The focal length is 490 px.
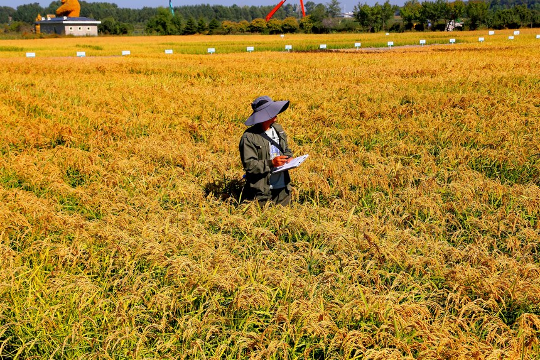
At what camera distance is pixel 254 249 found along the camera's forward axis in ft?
11.7

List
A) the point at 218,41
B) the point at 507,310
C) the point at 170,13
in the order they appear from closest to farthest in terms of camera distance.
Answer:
the point at 507,310, the point at 218,41, the point at 170,13

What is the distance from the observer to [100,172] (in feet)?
17.7

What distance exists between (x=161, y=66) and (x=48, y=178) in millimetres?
12749

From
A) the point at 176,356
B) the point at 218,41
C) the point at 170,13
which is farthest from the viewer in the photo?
the point at 170,13

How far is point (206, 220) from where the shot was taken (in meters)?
4.01

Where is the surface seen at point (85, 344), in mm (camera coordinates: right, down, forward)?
(-967, 863, 2553)

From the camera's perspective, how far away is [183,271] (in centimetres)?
311

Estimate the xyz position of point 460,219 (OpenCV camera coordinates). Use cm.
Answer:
(163, 34, 415)

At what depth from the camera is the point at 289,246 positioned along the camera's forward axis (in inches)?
143

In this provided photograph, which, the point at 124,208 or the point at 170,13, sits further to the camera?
the point at 170,13

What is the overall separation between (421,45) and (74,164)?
3200cm

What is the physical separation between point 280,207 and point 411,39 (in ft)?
125

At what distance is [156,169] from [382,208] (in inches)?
105

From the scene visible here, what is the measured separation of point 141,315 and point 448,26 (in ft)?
232

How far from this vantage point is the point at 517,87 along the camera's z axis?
33.2ft

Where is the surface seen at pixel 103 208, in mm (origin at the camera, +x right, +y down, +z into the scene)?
(-1473, 255, 4297)

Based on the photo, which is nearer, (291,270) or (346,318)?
(346,318)

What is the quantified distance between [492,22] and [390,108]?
64.1 m

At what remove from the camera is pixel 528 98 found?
8812 mm

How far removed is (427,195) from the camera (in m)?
4.59

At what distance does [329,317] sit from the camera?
2635 millimetres

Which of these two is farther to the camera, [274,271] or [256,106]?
[256,106]
